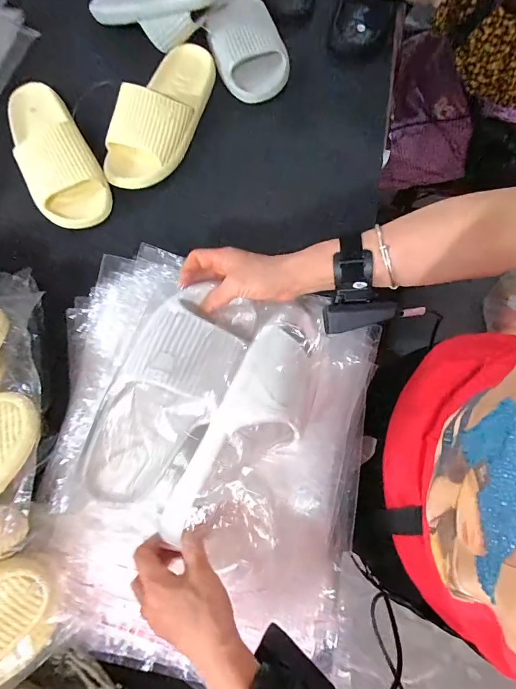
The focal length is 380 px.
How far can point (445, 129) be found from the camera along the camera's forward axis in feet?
2.782

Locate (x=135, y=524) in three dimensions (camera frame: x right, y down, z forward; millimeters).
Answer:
(-135, 198, 420)

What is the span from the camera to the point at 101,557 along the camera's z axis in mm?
404

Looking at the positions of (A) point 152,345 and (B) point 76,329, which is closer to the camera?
(A) point 152,345

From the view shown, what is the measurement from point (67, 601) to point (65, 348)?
10.92 inches

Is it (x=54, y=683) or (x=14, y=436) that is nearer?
(x=14, y=436)

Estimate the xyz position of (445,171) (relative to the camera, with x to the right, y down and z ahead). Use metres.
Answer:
(0.445, -0.411, 0.908)

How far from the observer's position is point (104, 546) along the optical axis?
40.8 centimetres

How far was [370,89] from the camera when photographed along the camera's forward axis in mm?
801

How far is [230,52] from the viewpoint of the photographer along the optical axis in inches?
23.56

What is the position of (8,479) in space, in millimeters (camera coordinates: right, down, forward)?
(-211, 113, 322)

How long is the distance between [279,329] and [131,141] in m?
0.394

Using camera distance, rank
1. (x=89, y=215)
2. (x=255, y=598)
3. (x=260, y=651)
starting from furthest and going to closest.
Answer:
1. (x=89, y=215)
2. (x=255, y=598)
3. (x=260, y=651)

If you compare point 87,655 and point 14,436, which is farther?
point 87,655

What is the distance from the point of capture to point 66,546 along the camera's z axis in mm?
398

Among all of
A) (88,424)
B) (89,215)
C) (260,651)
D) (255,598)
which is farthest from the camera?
(89,215)

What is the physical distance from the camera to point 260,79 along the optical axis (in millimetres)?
621

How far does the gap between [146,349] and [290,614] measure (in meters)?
0.317

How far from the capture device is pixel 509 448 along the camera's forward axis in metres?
0.180

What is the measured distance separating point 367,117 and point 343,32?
191 mm

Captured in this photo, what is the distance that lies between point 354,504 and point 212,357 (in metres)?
0.231

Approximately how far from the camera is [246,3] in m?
0.605
